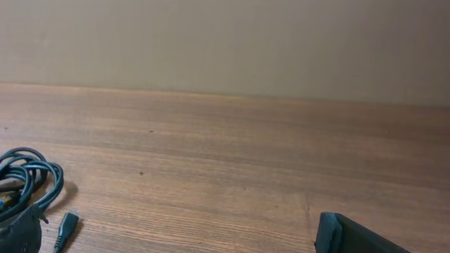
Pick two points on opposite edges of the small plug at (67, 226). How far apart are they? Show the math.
Physical span: about 3.9 cm
Edges: (59, 248), (73, 212)
Span in pixels = sqrt((73 - 59)^2 + (248 - 212)^2) = 39 px
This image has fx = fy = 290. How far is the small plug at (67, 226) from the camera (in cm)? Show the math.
Distance from the camera = focal length * physical span / span in pixels = 290 * 3.9 / 39 = 29.0 cm
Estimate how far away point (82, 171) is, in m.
0.402
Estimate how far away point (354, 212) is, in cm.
32.3
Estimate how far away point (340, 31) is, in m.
0.524
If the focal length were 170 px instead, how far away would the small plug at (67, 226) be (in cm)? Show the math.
Distance from the camera = focal length * physical span / span in pixels = 170 * 3.9 / 39 = 17.0 cm
